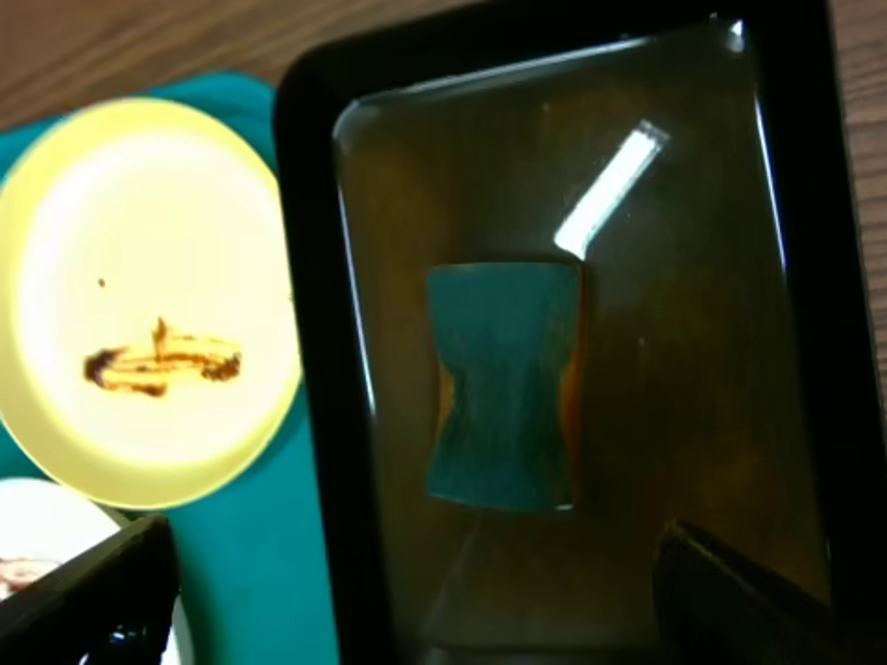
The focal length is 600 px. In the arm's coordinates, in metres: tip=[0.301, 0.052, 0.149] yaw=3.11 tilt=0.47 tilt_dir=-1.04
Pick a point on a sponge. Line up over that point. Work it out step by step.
Sponge: pixel (505, 385)
Going straight down, the gripper lands at: (505, 416)
Error right in the picture ~ 0.000 m
Error up in the picture ~ 0.011 m
Picture right, in the arm's axes = (cos(yaw), sin(yaw)) = (cos(3.11), sin(3.11)) = (-1.000, 0.032)
Picture up, in the arm's axes = (-sin(yaw), cos(yaw)) = (-0.032, -1.000)
Move = error right * picture right + error up * picture up = 0.000 * (-1.000, 0.032) + 0.011 * (-0.032, -1.000) = (0.000, -0.011) m
Target = tip + move = (0.301, 0.052) + (0.000, -0.011) = (0.301, 0.041) m
Length of the move = sqrt(0.000**2 + (-0.011)**2) = 0.011 m
Lined up to begin with (within 0.02 m)? 0.011 < 0.02, so yes
